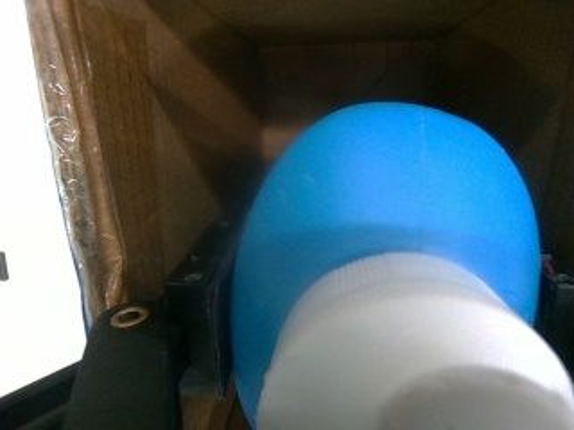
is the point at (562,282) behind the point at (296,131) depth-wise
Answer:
no
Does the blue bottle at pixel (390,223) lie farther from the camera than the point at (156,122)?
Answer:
no
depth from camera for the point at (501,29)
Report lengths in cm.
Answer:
10.0
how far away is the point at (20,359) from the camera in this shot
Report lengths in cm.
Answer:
31.0
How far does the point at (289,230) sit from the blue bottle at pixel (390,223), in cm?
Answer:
1.8
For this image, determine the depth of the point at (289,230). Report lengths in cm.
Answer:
7.2
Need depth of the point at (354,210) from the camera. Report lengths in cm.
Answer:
6.8
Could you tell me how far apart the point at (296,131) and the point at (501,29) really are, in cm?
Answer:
13.2
